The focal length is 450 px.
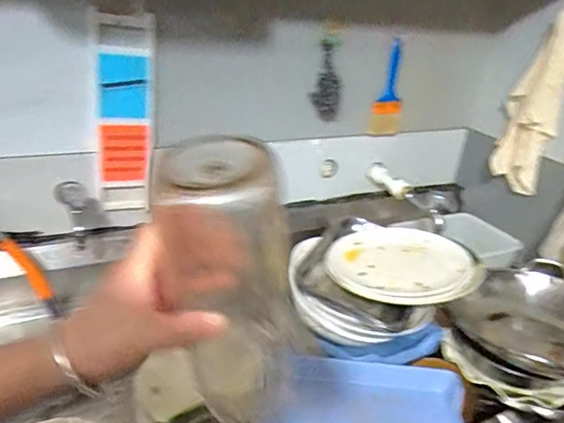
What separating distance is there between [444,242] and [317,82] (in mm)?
432

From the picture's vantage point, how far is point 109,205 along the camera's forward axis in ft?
2.709

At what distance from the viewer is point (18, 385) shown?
29.4 centimetres

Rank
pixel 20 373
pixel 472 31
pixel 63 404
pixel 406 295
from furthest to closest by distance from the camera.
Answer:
1. pixel 472 31
2. pixel 63 404
3. pixel 406 295
4. pixel 20 373

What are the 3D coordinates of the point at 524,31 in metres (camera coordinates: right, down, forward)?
(0.621, -0.459, 1.162)

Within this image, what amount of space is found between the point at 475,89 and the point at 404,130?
22.1cm

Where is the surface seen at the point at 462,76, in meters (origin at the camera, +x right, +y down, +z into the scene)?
(0.474, -0.354, 1.196)

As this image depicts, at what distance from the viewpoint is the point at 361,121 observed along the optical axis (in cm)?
112.3

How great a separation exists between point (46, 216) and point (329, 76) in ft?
2.038

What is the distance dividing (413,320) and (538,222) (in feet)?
1.628

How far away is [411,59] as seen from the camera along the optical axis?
111.4 centimetres

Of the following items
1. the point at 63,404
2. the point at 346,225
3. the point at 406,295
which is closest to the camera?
the point at 406,295

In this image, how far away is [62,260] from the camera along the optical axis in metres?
0.829

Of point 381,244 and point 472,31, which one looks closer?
point 381,244

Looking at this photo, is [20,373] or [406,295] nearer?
[20,373]

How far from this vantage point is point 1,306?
80.6 cm

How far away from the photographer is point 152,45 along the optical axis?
77.7 cm

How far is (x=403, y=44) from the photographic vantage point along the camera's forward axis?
1.080 meters

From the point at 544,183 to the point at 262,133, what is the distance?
68.1 cm

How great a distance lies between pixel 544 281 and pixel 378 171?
0.463 meters

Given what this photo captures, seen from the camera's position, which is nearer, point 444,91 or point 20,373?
point 20,373

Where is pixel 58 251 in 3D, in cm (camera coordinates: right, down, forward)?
(-40.4, 7.3, 82.2)

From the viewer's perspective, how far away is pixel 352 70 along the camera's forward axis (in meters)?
1.034
